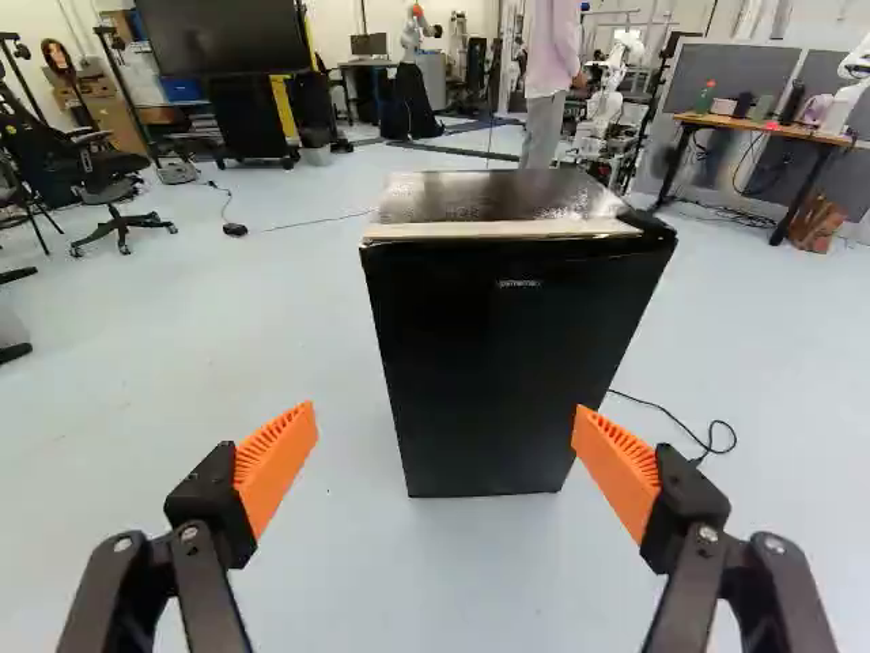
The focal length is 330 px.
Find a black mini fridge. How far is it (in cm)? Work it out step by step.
Position in the image: (509, 369)
Edge pixels: (377, 339), (639, 322)
Size in the image = sqrt((639 - 377)^2 + (339 - 322)^2) = 263 px
Real size ≈ 45.8 cm
Distance = focal length * real size / size in the image = 330 * 45.8 / 263 = 57.5 cm
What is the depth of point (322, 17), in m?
5.300
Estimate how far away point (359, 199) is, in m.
3.185
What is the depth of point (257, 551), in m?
0.859
